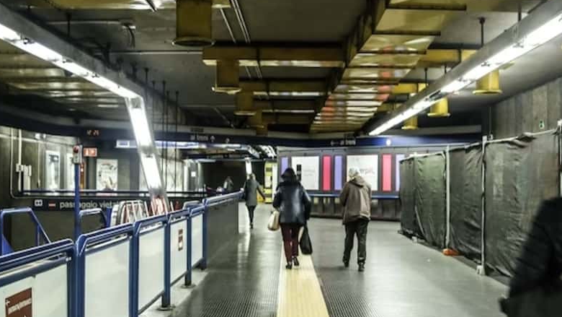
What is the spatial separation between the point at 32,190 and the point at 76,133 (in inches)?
167

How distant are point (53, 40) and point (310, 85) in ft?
24.5

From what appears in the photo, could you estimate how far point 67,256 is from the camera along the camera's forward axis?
12.5 ft

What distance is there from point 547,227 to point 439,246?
10.2 m

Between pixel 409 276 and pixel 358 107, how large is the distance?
7341 mm

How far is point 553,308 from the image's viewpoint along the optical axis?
5.88 feet

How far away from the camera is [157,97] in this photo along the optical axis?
1761cm

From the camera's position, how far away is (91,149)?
19.9 m

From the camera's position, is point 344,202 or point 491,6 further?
point 344,202

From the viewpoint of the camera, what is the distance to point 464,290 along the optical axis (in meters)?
7.56

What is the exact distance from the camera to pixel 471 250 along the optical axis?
966 centimetres

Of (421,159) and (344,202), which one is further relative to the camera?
(421,159)

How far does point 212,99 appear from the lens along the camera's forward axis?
742 inches

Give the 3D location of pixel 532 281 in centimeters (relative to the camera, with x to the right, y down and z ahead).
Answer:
(80, 39, 185)

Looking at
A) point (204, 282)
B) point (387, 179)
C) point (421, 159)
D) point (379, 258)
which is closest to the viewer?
point (204, 282)

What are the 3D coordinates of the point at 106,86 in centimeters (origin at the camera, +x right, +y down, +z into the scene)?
(-307, -127, 1059)

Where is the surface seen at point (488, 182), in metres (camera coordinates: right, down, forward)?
(3.13, 0.36, 8.78)

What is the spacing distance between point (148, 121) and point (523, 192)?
25.6 feet

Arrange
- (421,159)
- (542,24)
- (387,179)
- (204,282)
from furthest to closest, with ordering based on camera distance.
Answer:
(387,179) → (421,159) → (204,282) → (542,24)

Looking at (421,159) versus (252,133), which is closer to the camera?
(421,159)

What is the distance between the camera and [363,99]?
13602mm

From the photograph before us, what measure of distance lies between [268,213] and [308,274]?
16983mm

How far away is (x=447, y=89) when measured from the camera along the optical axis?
1090 centimetres
